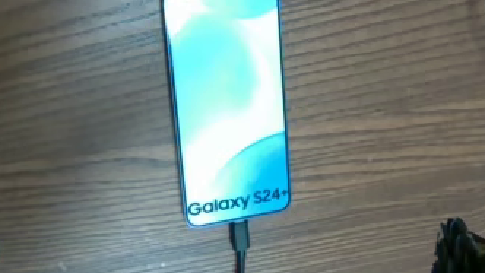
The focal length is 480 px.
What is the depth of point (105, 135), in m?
0.302
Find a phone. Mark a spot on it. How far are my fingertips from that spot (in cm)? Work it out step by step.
Where the fingertips would meet: pixel (211, 250), depth ≈ 9.5 cm
Phone: pixel (219, 16), depth ≈ 30.0 cm
Ahead = object depth - fingertip depth = 30.0 - 9.5 = 20.5 cm
Right of the fingertips ≈ 0.3 cm
Down from the fingertips ≈ -7.5 cm
Straight-line distance = √(ahead² + right² + down²) = √(20.5² + 0.3² + (-7.5)²) = 21.8 cm
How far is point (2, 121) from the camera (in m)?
0.285
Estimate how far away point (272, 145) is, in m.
0.322
